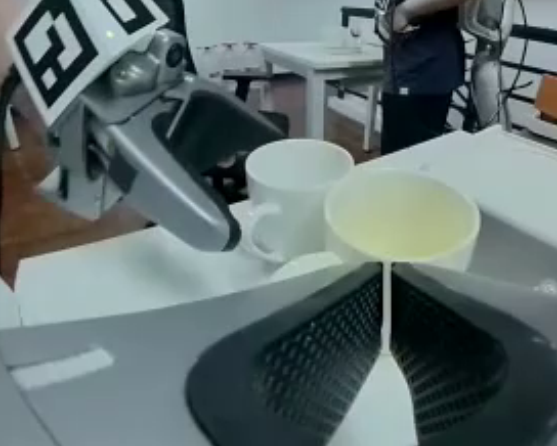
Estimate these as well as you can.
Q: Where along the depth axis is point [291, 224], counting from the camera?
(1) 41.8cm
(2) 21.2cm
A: 2
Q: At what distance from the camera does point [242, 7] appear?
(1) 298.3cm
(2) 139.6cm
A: 1
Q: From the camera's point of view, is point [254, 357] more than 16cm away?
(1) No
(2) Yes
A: 1
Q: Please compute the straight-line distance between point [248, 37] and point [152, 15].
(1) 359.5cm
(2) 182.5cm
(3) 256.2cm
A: 1
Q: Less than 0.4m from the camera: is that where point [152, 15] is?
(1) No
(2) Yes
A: 2
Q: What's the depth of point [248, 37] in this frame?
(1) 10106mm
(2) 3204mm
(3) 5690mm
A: 2
